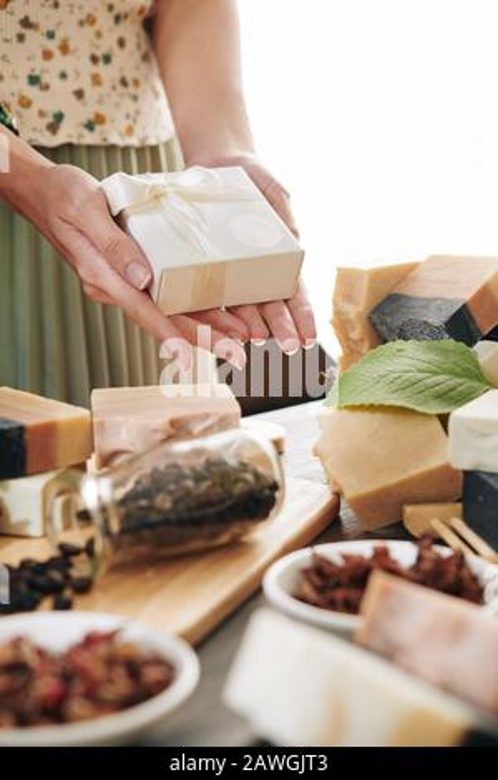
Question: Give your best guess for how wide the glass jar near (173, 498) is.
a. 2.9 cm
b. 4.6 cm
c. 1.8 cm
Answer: b.

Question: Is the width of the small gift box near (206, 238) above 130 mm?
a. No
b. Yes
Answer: a.

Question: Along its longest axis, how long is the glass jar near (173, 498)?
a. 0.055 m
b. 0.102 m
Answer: b.

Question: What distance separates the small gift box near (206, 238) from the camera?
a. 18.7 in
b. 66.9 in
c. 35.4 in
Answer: c.

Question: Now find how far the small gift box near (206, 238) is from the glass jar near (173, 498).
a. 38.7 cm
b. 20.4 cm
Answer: b.

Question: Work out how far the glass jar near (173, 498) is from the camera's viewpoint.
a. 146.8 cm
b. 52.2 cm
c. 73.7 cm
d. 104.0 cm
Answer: c.

